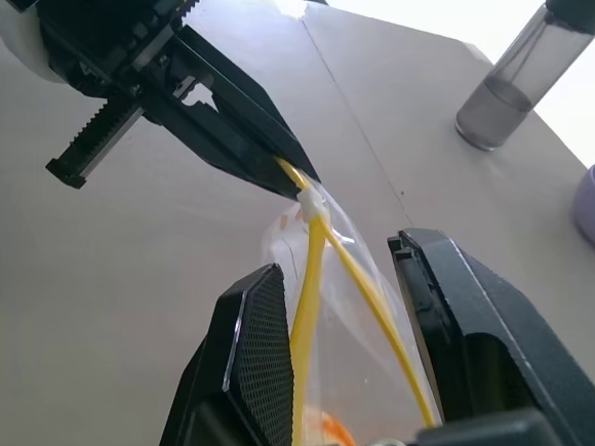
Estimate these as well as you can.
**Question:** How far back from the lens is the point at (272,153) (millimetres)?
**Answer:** 152 mm

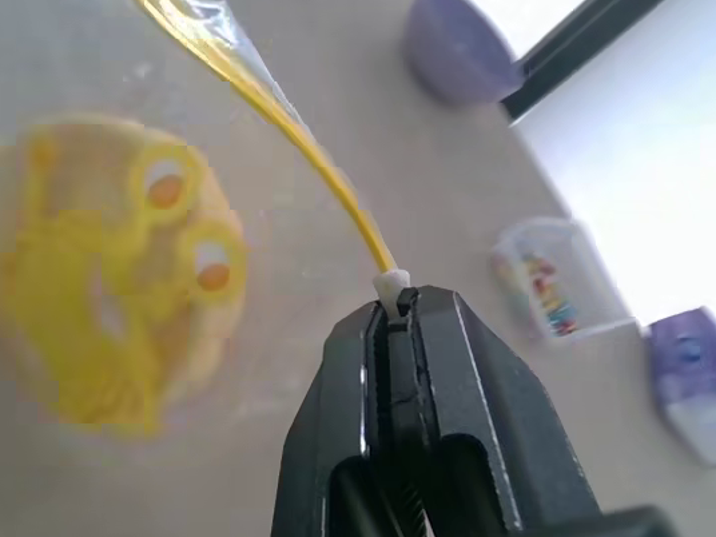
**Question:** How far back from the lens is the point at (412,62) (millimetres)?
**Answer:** 483 mm

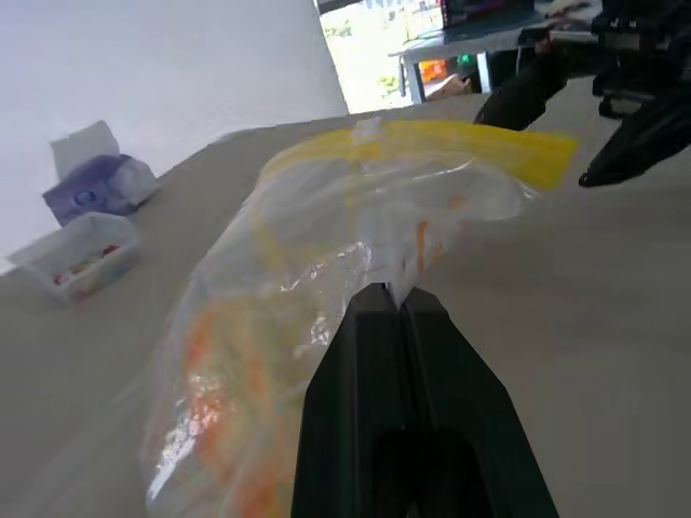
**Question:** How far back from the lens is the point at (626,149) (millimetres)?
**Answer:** 221 mm

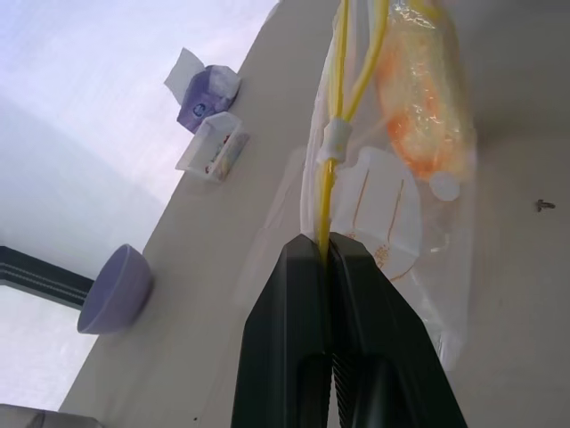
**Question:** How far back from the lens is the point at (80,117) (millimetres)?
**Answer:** 744 mm

